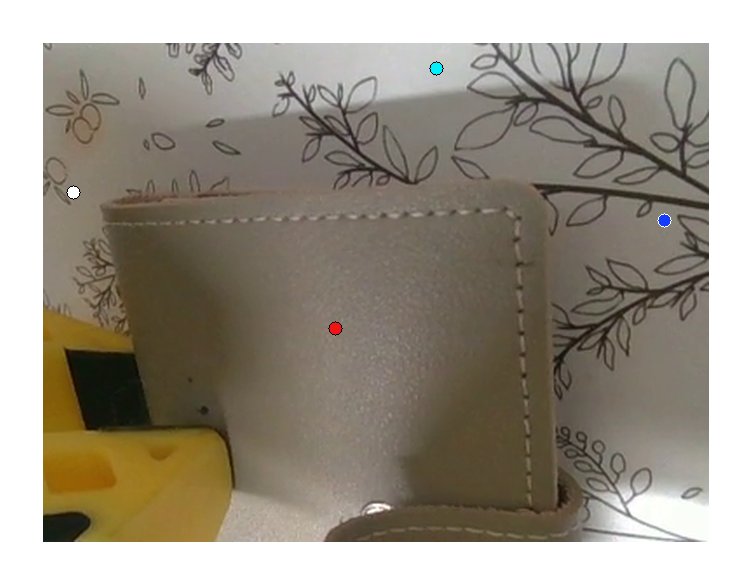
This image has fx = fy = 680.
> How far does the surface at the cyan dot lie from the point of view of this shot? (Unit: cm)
About 9.8 centimeters
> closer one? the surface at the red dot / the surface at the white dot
The surface at the red dot
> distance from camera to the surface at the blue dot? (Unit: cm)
About 9.1 centimeters
